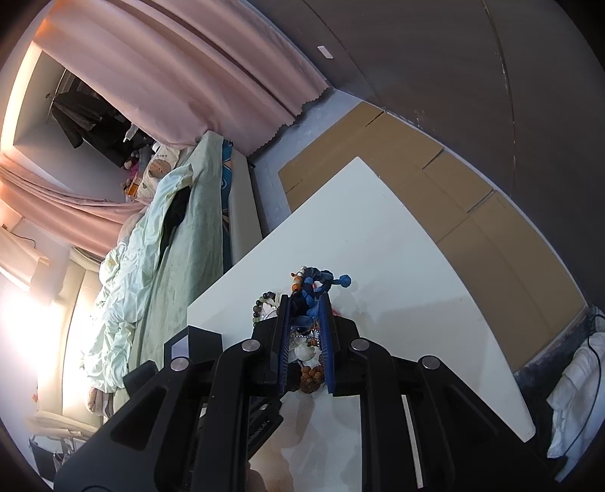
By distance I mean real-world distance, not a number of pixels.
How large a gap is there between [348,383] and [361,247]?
7.33 inches

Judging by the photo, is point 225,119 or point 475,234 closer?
point 475,234

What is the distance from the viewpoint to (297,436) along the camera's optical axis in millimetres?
184

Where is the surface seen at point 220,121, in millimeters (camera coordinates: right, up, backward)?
(-570, 835, -1375)

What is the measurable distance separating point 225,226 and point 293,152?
0.762m

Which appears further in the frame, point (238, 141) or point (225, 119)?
point (238, 141)

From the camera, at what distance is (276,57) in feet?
3.661

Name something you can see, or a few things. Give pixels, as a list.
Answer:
- blue braided bracelet [313,287]

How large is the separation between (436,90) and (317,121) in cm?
100.9

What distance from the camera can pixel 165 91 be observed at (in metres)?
1.054

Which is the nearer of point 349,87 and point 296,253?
point 296,253

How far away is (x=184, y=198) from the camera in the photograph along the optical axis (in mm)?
811

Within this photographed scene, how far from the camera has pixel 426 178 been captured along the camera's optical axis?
71.6cm

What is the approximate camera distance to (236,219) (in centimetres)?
90.8

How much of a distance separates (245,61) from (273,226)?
3.480ft

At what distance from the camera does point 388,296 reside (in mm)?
199

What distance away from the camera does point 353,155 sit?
1008mm

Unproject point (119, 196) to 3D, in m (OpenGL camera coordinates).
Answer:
(-1.855, 0.469, -1.774)
